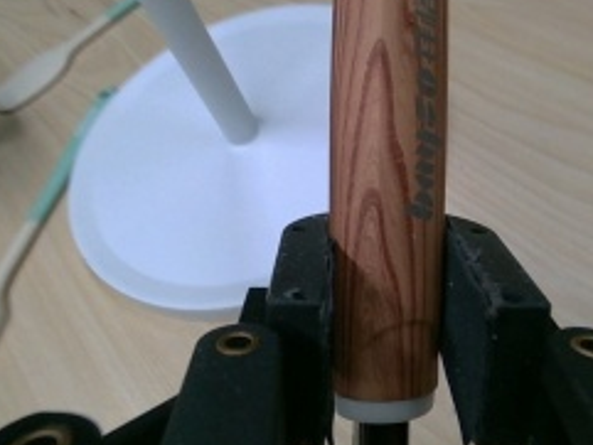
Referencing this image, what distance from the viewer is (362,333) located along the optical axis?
8.8 cm

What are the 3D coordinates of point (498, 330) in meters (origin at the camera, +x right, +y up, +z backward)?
(0.027, -0.014, -0.070)

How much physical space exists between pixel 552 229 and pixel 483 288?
169mm

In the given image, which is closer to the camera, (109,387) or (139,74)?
(109,387)

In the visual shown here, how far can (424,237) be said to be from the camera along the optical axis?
0.087 meters

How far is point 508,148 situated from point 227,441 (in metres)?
0.232

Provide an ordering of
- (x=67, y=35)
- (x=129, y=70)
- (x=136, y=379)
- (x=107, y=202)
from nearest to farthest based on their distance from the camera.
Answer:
1. (x=136, y=379)
2. (x=107, y=202)
3. (x=129, y=70)
4. (x=67, y=35)

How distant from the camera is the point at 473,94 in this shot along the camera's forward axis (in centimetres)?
27.4

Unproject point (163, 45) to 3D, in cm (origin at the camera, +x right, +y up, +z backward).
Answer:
(-9.2, 12.3, -37.7)

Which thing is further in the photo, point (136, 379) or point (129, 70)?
point (129, 70)

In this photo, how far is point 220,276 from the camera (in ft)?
0.818

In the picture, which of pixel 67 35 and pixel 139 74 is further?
pixel 67 35

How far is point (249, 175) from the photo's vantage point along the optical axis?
0.276 metres

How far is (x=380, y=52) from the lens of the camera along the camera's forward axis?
86 mm

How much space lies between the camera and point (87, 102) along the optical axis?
1.206ft

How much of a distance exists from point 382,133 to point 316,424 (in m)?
0.046

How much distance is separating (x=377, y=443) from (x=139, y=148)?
25.9 centimetres

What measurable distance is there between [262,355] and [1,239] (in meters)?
0.303

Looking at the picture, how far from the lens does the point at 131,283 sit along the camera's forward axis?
26.0cm

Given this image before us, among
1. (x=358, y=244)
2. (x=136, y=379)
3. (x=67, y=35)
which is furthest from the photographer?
(x=67, y=35)

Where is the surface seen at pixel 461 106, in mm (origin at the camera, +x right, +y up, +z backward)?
(86, 60, -272)

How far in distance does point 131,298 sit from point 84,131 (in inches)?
5.27

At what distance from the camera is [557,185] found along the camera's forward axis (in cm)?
23.2
